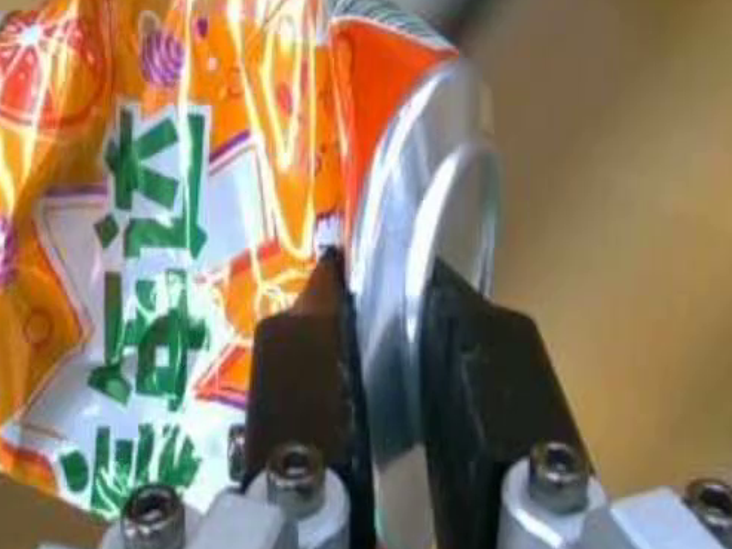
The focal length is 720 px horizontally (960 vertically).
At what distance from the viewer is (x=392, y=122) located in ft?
0.472

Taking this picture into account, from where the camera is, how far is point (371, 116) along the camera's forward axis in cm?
14.5

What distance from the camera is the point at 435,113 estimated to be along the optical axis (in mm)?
145

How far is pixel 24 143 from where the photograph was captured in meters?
0.148

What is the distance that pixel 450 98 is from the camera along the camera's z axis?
146mm
